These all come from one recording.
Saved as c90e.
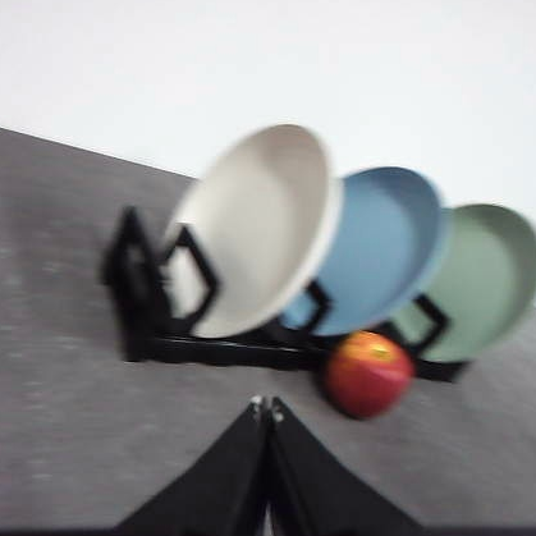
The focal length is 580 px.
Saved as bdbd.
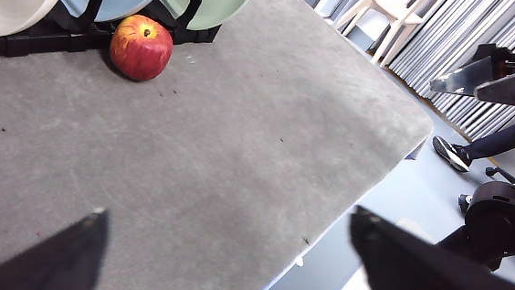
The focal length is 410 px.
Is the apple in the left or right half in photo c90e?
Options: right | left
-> right
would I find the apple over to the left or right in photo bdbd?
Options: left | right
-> left
